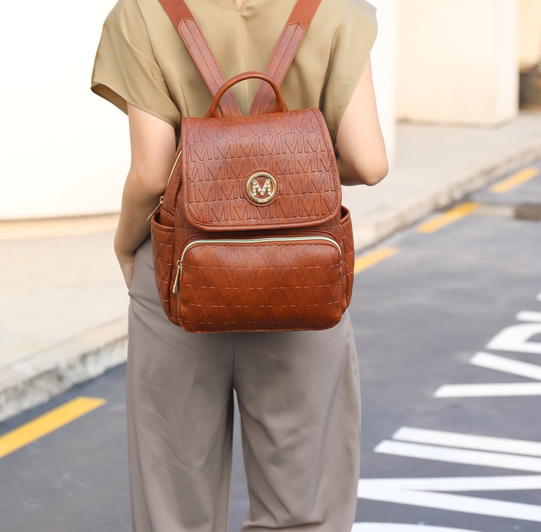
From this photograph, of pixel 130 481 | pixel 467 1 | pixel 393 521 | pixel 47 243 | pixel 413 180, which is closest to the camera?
pixel 130 481

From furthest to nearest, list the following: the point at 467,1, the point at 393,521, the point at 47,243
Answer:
the point at 467,1 > the point at 47,243 > the point at 393,521

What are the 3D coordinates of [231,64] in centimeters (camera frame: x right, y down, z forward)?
(-8, -40, 218)

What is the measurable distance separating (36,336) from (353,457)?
3104 mm

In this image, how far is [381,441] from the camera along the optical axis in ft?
14.5

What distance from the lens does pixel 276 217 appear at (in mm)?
2094

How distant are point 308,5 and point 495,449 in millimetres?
2630

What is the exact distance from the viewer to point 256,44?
86.0 inches

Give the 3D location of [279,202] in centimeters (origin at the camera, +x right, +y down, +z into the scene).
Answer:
(2, -12, 210)

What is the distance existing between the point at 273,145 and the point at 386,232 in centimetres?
619

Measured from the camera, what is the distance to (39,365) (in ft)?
16.0

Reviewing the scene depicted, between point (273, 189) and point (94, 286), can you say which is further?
point (94, 286)

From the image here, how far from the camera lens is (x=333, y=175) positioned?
6.99 feet

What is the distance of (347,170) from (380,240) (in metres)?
5.88

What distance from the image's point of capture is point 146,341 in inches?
93.8

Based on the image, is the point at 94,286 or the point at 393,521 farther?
the point at 94,286

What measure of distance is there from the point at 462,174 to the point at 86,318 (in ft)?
17.0

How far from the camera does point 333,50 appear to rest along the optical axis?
220 centimetres

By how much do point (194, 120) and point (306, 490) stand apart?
0.88 metres

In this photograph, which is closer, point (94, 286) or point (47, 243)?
point (94, 286)

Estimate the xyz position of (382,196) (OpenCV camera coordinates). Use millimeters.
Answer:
(911, -566, 9017)

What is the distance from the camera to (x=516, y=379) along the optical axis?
5.11 metres

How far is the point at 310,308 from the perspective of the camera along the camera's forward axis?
2.16 m
